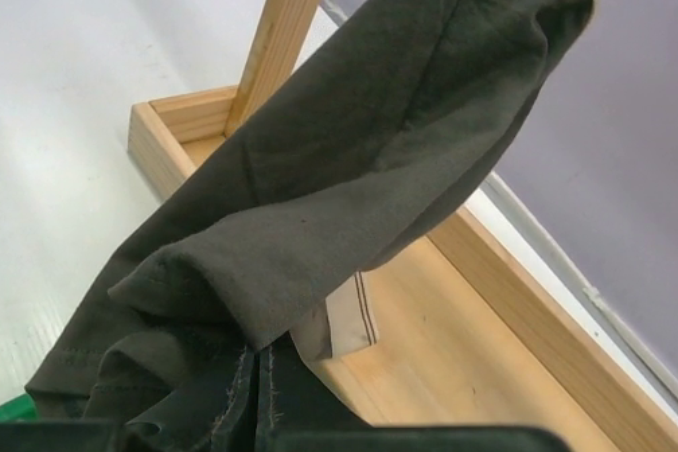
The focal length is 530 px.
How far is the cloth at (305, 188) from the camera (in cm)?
17.4
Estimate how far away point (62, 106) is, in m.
0.499
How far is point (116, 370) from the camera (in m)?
0.152
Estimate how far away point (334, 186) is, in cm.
16.5
